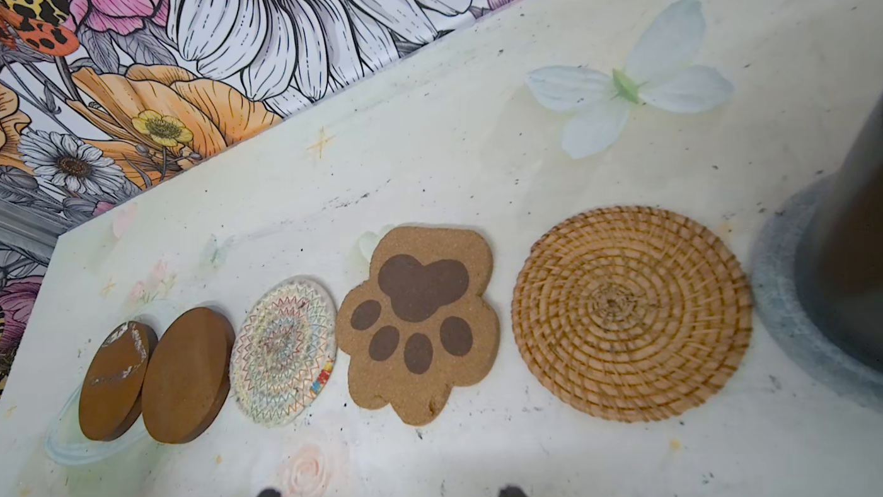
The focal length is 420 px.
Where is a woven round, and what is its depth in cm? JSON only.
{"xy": [633, 303], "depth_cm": 21.4}
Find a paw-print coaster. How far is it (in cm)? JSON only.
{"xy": [419, 330], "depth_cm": 26.9}
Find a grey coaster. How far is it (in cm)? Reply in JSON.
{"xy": [877, 390], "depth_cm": 16.1}
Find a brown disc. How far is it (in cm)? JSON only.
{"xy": [188, 366], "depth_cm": 36.6}
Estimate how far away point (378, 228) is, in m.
0.326
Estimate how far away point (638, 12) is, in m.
0.277
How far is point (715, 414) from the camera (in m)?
0.186
